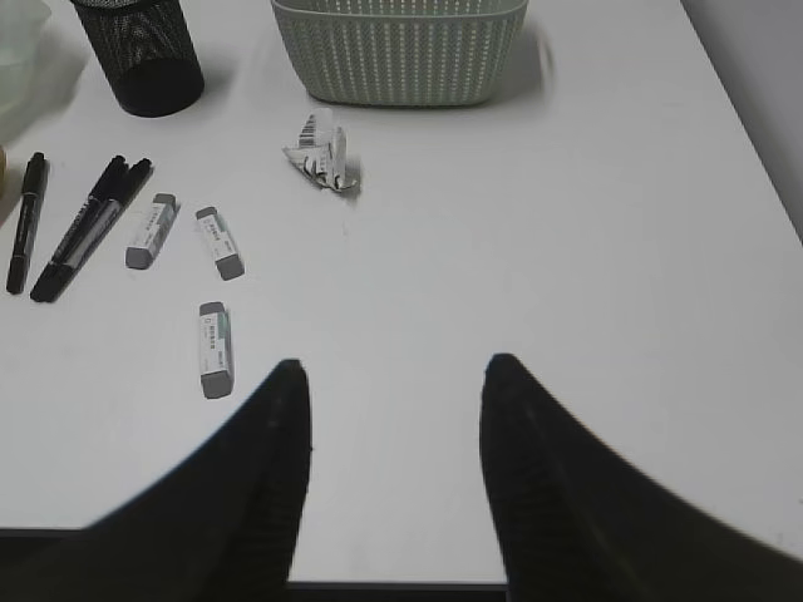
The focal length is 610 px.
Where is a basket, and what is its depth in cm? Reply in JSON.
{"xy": [397, 53], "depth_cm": 45.9}
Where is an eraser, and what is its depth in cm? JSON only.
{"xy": [216, 235], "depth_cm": 42.0}
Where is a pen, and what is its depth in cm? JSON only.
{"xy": [38, 166], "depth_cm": 46.6}
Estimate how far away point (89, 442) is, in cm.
34.3
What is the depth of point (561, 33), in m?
0.566
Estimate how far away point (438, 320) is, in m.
0.384
